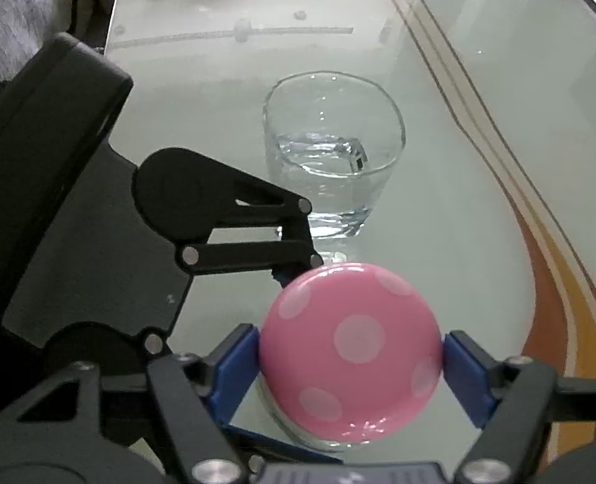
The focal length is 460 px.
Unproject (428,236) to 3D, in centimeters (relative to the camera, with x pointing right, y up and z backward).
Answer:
(12.1, 0.5, -41.4)

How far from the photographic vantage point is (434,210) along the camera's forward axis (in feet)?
1.404

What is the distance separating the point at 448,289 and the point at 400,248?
0.057 meters

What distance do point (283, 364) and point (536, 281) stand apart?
34.7 centimetres

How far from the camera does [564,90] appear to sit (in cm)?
56.1

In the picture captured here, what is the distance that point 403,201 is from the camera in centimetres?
43.0

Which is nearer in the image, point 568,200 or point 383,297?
point 383,297

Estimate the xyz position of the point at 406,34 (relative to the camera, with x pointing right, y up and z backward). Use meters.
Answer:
(0.142, 0.282, -0.566)

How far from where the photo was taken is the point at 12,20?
682 millimetres

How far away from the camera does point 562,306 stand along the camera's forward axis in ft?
1.282

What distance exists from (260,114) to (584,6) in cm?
77.4

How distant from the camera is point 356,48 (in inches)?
21.15

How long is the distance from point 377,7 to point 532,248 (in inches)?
15.83

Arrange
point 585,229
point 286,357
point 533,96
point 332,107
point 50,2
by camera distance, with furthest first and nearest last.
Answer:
1. point 50,2
2. point 533,96
3. point 585,229
4. point 332,107
5. point 286,357

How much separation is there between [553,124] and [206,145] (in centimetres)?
43.2

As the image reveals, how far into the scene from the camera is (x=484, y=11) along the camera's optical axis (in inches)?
24.88

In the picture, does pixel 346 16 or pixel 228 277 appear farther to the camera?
pixel 346 16

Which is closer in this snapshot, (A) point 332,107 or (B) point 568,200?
(A) point 332,107

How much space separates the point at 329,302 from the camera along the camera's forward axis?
151mm

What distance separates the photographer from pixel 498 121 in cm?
50.3

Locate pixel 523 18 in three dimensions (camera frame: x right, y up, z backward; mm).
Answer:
(375, 384, -648)

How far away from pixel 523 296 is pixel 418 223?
0.123m

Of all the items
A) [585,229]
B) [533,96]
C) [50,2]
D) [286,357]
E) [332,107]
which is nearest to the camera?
[286,357]
